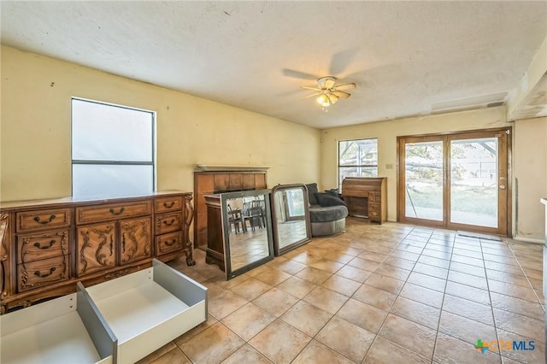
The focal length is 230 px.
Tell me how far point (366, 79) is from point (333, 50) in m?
0.96

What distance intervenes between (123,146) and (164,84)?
1.07 meters

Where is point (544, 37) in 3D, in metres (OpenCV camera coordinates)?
(2.51, -1.34, 2.10)

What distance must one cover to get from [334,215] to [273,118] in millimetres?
2646

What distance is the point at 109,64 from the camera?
8.77 ft

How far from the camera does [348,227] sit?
509 cm

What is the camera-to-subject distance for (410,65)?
8.91 feet

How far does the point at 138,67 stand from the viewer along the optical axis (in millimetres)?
2746

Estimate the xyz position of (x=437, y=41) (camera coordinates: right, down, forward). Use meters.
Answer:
(1.59, -1.37, 2.21)

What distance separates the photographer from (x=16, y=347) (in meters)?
1.67

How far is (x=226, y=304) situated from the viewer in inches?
87.0

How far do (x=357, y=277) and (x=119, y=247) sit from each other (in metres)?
2.77

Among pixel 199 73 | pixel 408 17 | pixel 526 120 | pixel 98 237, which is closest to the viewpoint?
pixel 408 17

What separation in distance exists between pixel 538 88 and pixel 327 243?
10.9 feet

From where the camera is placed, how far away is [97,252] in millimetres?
2373

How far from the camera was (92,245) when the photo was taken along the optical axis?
2338mm

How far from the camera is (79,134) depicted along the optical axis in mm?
2799

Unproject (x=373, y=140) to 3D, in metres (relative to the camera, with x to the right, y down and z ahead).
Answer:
(2.65, -1.09, 5.98)

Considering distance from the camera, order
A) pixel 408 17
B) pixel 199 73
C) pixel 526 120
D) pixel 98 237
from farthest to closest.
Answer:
pixel 526 120
pixel 199 73
pixel 98 237
pixel 408 17

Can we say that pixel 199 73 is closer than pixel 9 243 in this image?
No

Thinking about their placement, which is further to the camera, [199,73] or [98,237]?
[199,73]

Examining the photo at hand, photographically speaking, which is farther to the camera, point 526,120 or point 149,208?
point 526,120

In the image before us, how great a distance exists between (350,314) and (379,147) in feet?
15.7
